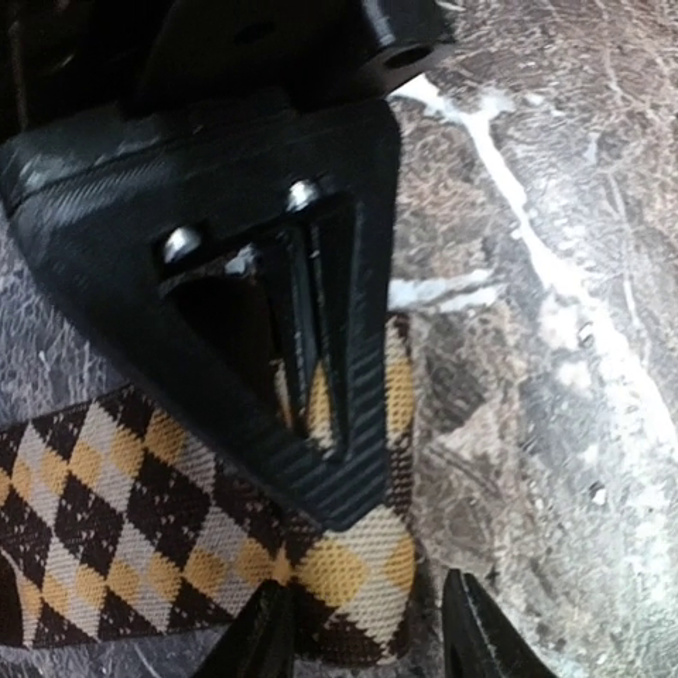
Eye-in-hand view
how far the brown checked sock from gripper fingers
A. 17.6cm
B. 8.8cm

B

